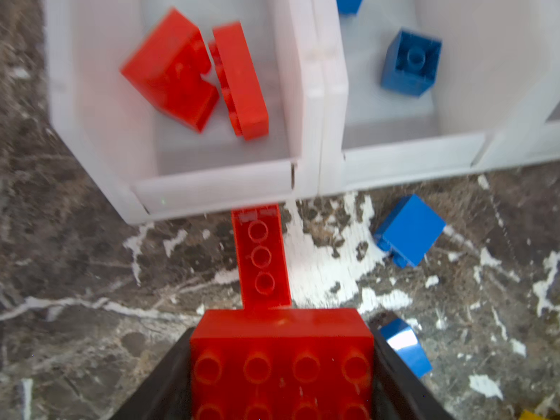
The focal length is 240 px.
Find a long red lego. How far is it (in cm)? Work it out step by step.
Position in the image: (280, 364)
Opposite edges: (191, 364), (372, 364)
Size in pixels = 372 − 191 = 181 px
Physical size ≈ 5.9 cm
Depth = focal length × physical size ÷ size in pixels = 240 × 5.9 ÷ 181 = 7.8 cm
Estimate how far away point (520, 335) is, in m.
0.185
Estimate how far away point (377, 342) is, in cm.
8.2
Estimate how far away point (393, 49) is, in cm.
17.5
